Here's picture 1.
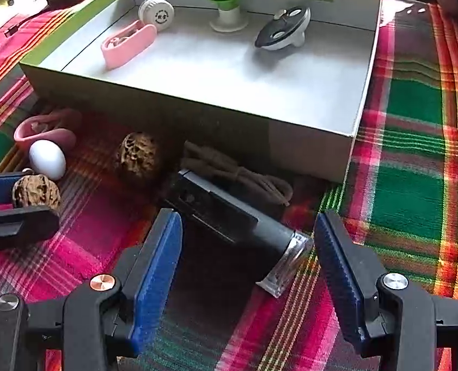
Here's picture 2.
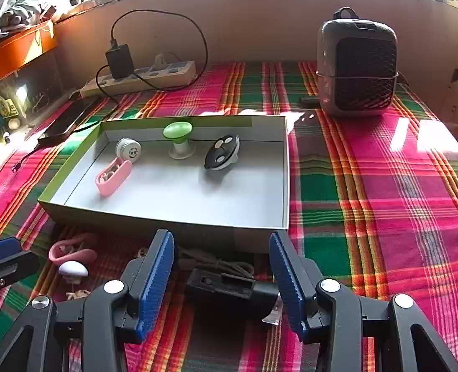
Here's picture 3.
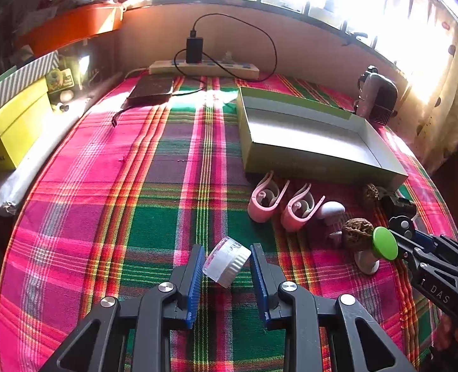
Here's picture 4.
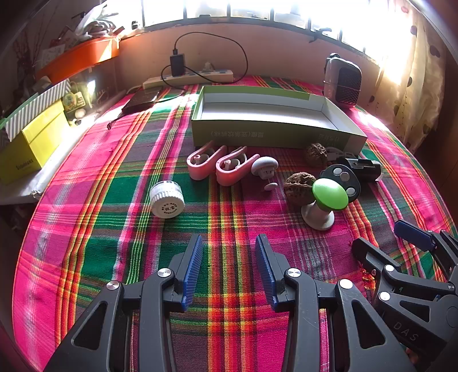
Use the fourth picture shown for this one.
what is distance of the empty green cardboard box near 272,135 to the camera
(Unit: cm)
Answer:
19.0 centimeters
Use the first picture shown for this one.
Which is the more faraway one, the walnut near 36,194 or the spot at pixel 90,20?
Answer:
the spot at pixel 90,20
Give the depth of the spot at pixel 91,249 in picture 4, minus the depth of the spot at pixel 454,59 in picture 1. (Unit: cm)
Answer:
-8.0 centimeters
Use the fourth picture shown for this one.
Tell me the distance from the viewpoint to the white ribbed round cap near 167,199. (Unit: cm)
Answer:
12.3 centimeters
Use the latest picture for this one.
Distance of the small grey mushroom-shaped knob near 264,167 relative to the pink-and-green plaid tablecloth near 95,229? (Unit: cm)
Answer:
16.9 centimeters
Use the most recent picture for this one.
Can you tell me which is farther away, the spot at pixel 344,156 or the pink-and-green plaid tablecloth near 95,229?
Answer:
the spot at pixel 344,156
